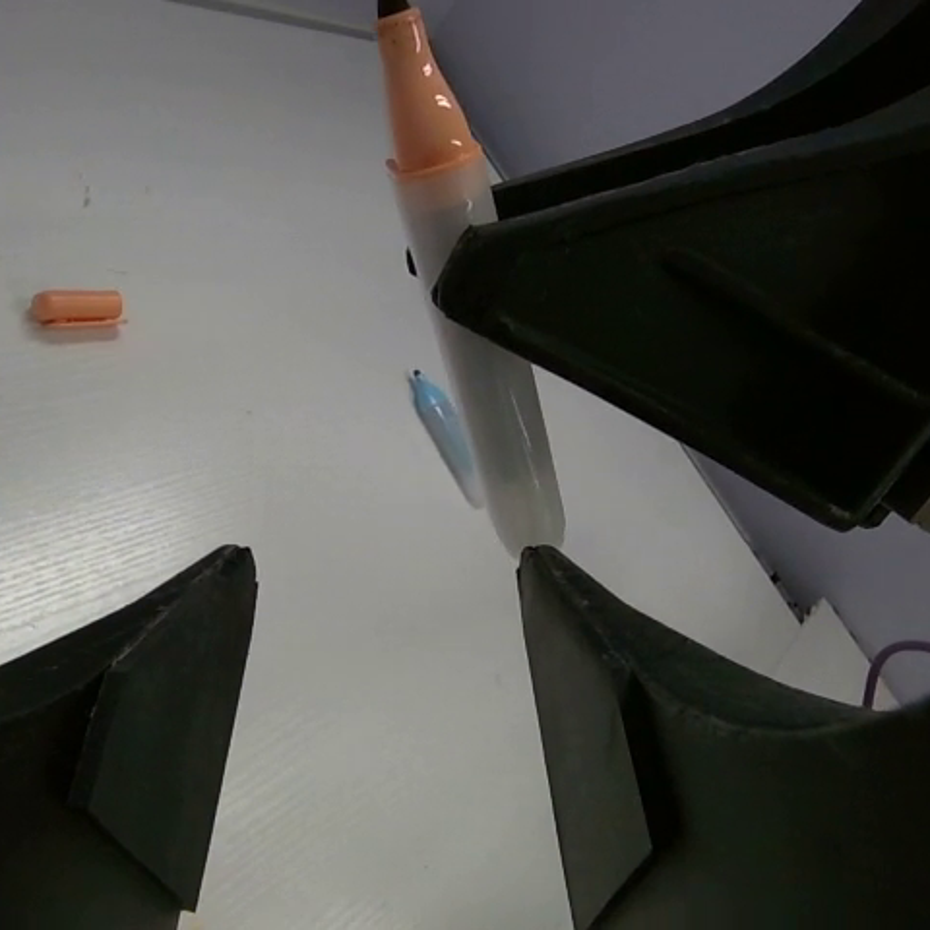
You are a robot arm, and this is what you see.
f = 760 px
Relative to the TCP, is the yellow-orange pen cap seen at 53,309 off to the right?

no

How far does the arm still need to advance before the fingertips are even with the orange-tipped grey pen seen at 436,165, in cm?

around 2.5 centimetres

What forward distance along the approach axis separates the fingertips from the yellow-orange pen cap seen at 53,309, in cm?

around 21.9 centimetres

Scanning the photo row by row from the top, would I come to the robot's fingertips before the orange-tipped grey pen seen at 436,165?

no

